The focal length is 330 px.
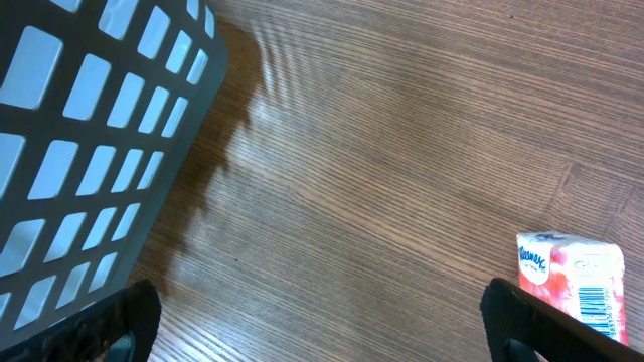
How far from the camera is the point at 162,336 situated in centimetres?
25.5

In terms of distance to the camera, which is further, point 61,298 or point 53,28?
point 61,298

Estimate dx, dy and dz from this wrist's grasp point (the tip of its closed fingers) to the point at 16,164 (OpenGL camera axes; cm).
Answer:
(-10.8, 4.0, -2.0)

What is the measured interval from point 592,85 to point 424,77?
0.350 feet

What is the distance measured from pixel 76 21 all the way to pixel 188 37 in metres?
0.071

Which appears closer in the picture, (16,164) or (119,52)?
(16,164)

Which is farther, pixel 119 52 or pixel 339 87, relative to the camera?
pixel 339 87

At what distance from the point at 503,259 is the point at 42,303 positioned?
0.264 m

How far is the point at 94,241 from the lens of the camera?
17.8 cm

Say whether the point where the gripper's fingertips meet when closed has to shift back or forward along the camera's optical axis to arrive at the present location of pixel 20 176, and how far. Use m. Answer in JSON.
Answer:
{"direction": "forward", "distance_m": 0.024}

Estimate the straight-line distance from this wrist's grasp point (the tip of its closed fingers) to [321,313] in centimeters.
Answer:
15.3

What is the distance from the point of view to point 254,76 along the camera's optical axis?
249mm

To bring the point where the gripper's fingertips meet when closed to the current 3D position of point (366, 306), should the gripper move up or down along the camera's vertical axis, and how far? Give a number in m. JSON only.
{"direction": "down", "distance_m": 0.054}

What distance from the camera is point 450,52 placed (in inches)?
8.90

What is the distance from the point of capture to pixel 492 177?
0.219 meters

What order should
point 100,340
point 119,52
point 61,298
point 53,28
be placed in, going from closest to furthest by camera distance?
point 100,340
point 53,28
point 119,52
point 61,298

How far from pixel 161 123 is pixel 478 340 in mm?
245

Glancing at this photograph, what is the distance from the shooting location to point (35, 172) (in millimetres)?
124

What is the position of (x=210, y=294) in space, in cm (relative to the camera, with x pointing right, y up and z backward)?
(-8.6, -8.6, -24.9)

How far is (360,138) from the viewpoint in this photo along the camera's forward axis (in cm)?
23.4

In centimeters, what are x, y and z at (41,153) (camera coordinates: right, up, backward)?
(-10.7, 1.1, -12.3)

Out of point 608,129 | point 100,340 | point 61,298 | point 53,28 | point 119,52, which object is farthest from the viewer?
point 608,129

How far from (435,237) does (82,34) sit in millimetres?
217

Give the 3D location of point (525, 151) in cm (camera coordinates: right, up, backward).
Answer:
(13.5, 2.0, -21.6)

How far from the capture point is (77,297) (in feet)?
0.612

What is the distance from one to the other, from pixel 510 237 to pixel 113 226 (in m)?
0.249

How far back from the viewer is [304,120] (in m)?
0.241
